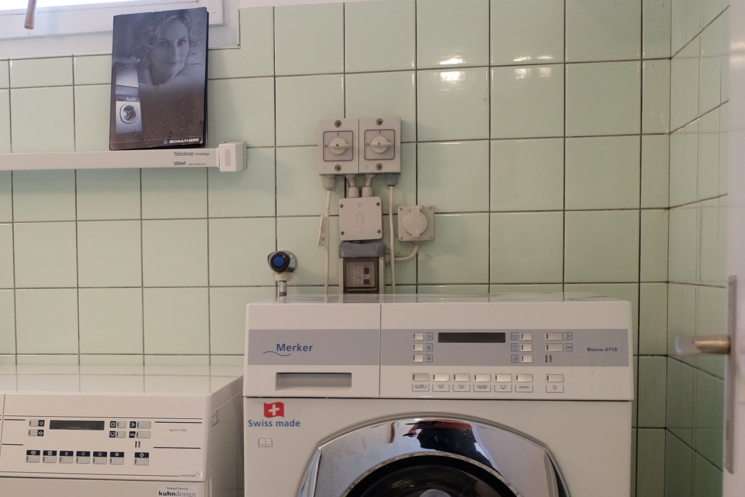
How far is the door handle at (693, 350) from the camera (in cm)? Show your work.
Opposite edges: (731, 275), (729, 472)
Physical span ≈ 18.4 cm
Span in the image = √((731 − 729)² + (472 − 275)²) = 197 px
Focal length ≈ 1170 px
Depth = focal length × physical span ÷ span in the image = 1170 × 18.4 ÷ 197 = 109.3 cm
